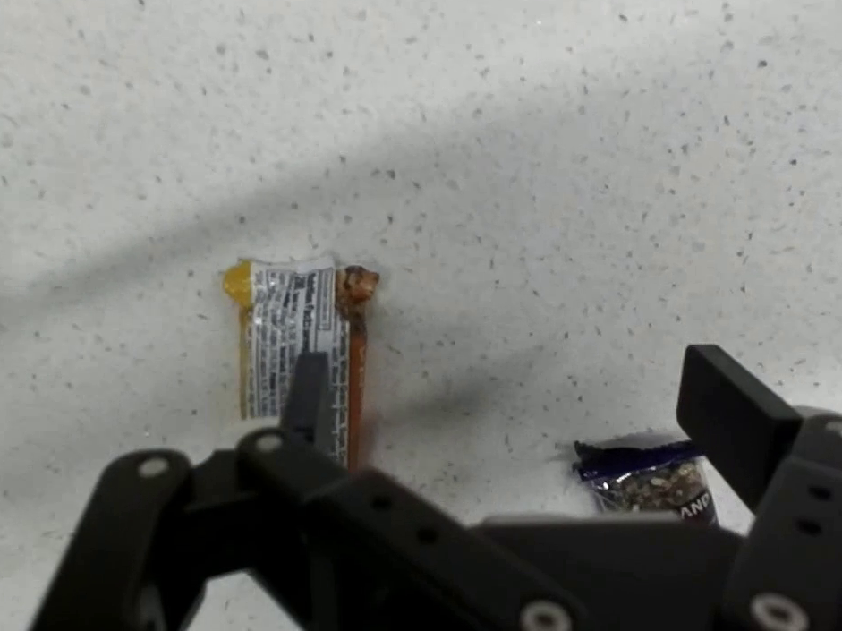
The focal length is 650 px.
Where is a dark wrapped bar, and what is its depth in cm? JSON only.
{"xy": [645, 484], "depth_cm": 23.0}
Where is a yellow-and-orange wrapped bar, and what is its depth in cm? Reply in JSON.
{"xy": [287, 319], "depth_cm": 20.0}
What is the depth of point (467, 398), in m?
0.234
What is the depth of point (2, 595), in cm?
27.7
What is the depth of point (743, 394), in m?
0.131
